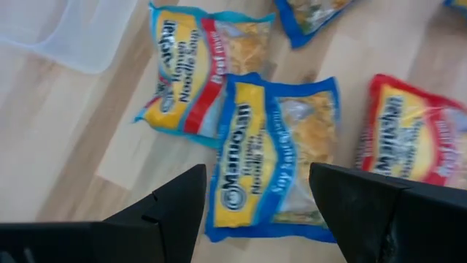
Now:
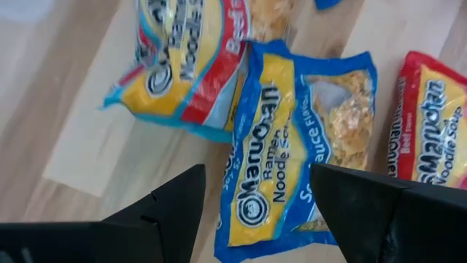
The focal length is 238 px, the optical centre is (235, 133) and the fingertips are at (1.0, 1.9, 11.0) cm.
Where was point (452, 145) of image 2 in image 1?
[413, 149]
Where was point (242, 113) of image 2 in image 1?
[223, 124]
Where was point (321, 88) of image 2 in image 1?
[289, 105]
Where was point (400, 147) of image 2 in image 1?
[365, 151]
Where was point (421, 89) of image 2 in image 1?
[381, 103]
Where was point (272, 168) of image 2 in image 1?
[249, 167]
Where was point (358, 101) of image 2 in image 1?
[321, 115]
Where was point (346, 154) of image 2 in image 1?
[312, 156]
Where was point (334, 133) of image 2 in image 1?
[300, 140]
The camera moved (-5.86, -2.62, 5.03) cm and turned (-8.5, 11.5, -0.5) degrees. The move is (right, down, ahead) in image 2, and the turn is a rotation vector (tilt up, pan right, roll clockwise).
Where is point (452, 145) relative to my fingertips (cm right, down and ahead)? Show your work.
Match in image 1: (413, 149)
Lens distortion: small
With the camera's turn undone = (413, 149) rotated by (8.5, -11.5, 0.5) degrees = (348, 115)
Parallax in x = 348 − 452 = -104 px
Pixels from centre = 348 − 235 = 113 px
Depth = (focal length × move right − pixels from centre × move ahead) ÷ parallax = (238 × (-5.86) − 113 × 5.03) ÷ (-104) = (-1394.68 − 568.39) ÷ (-104) = -1963.07 ÷ (-104) = 18.9 cm
Right of the camera ≈ 17.5 cm
Down from the camera ≈ 1.0 cm
From the fingertips = (right, down, depth) − fingertips = (17.5, 1.0, 18.9) − (1.0, 1.9, 11.0) = (16.5, -0.9, 7.9) cm
Would the fingertips close on that exact spot? no
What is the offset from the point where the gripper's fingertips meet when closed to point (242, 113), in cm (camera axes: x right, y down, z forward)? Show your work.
Match in image 1: (223, 124)
Lens distortion: small
With the camera's turn undone = (223, 124) rotated by (8.5, -11.5, 0.5) degrees = (173, 87)
Parallax in x = 173 − 242 = -69 px
Pixels from centre = 173 − 235 = -62 px
Depth = (focal length × move right − pixels from centre × move ahead) ÷ parallax = (238 × (-5.86) − (-62) × 5.03) ÷ (-69) = (-1394.68 − (-311.86)) ÷ (-69) = -1082.82 ÷ (-69) = 15.7 cm
Right of the camera = (x − centre x) × depth ÷ focal length = (242 − 235) × 15.7 ÷ 238 = 0.5 cm
Down from the camera = (y − centre y) × depth ÷ focal length = (113 − 133) × 15.7 ÷ 238 = -1.3 cm
From the fingertips = (right, down, depth) − fingertips = (0.5, -1.3, 15.7) − (1.0, 1.9, 11.0) = (-0.5, -3.2, 4.7) cm
Would the fingertips close on that exact spot? no
